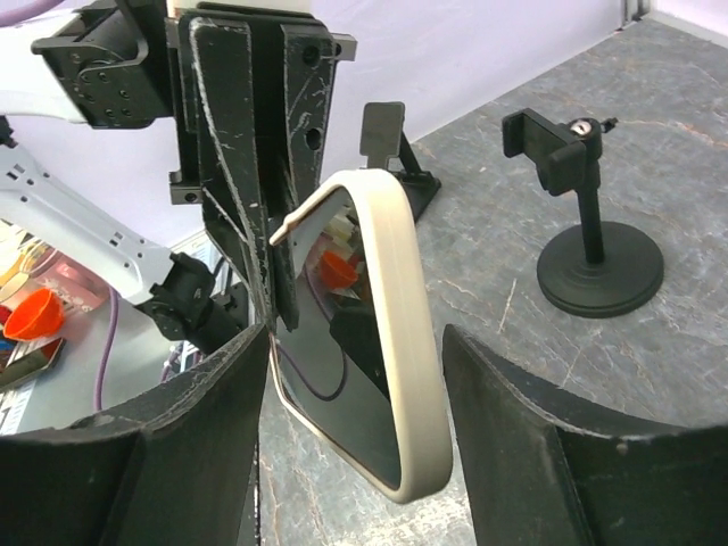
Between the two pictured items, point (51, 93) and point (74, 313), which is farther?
point (74, 313)

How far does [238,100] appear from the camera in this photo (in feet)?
0.57

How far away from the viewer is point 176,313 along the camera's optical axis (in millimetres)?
516

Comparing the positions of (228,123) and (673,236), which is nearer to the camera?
(228,123)

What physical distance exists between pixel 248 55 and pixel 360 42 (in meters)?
0.59

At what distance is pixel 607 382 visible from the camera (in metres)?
0.38

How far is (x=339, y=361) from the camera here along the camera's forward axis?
0.414ft

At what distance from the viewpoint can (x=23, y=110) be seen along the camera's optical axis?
310 millimetres

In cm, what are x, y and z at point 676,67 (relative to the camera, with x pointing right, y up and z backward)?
(40.7, 26.7, -57.0)

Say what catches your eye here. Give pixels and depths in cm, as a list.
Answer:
- grey back plate (387,154): 56.4 cm

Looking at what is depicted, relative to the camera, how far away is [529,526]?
2.94 inches

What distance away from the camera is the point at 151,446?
0.07m

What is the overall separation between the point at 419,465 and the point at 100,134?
0.80 m

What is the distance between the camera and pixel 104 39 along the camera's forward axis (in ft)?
0.84

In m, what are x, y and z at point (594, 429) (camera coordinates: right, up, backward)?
(0.034, -0.023, -0.065)

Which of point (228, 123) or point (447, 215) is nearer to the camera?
point (228, 123)

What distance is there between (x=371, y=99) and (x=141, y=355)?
0.56 meters

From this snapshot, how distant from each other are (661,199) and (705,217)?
46mm
